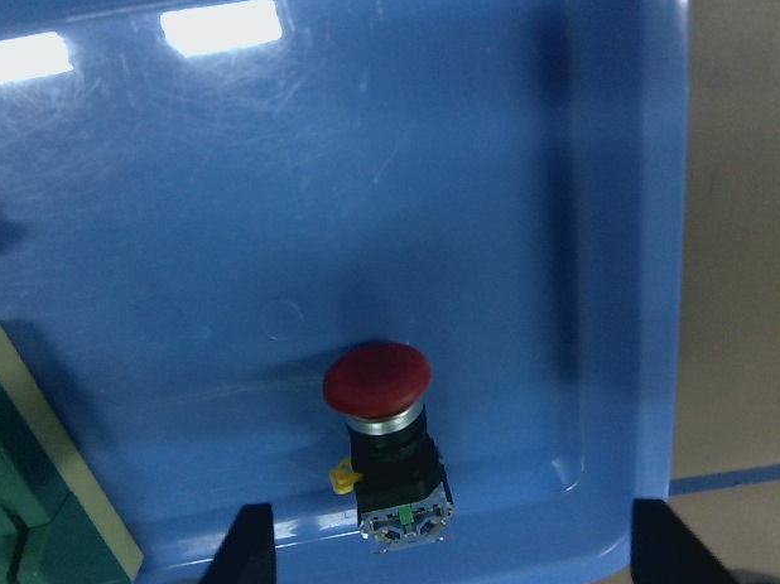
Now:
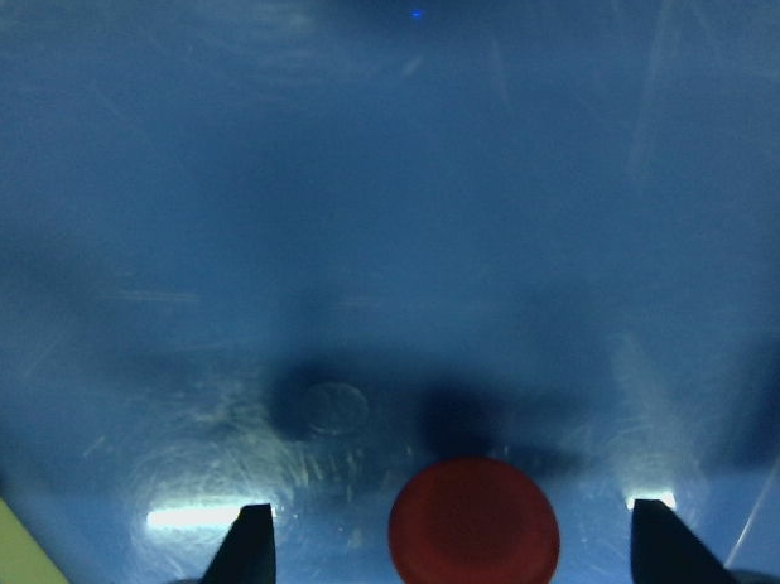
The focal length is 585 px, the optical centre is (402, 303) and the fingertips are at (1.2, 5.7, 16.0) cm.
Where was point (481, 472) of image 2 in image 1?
[380, 348]
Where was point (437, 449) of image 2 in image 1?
[350, 343]
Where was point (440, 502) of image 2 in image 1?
[352, 365]
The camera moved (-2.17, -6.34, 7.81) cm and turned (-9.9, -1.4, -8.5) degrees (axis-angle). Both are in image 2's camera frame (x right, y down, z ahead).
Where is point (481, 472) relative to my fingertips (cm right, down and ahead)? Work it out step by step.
Match in image 1: (380, 348)
Lens distortion: small
With the camera's turn undone = (380, 348) rotated by (9.9, 1.4, 8.5) degrees = (395, 244)
Parallax in y = 244 - 472 = -228 px
Pixels from centre = 244 - 303 = -59 px
Depth = (focal length × move down - pixels from centre × move ahead) / parallax = (585 × (-6.34) - (-59) × 7.81) / (-228) = (-3708.9 - (-460.79)) / (-228) = -3248.11 / (-228) = 14.2 cm
Right of the camera = (x - centre x) × depth / focal length = (481 - 402) × 14.2 / 585 = 1.9 cm
Down from the camera = (y - centre y) × depth / focal length = (472 - 303) × 14.2 / 585 = 4.1 cm
From the fingertips = (right, down, depth) - fingertips = (1.9, 4.1, 14.2) - (1.2, 5.7, 16.0) = (0.7, -1.6, -1.8) cm
Is that point where the fingertips would close? maybe
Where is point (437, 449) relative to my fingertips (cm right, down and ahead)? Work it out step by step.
Match in image 1: (350, 343)
Lens distortion: small
With the camera's turn undone = (350, 343) rotated by (9.9, 1.4, 8.5) degrees = (366, 235)
Parallax in y = 235 - 449 = -214 px
Pixels from centre = 235 - 303 = -68 px
Depth = (focal length × move down - pixels from centre × move ahead) / parallax = (585 × (-6.34) - (-68) × 7.81) / (-214) = (-3708.9 - (-531.08)) / (-214) = -3177.82 / (-214) = 14.8 cm
Right of the camera = (x - centre x) × depth / focal length = (437 - 402) × 14.8 / 585 = 0.9 cm
Down from the camera = (y - centre y) × depth / focal length = (449 - 303) × 14.8 / 585 = 3.7 cm
From the fingertips = (right, down, depth) - fingertips = (0.9, 3.7, 14.8) - (1.2, 5.7, 16.0) = (-0.3, -2.0, -1.2) cm
Is that point where the fingertips would close? no
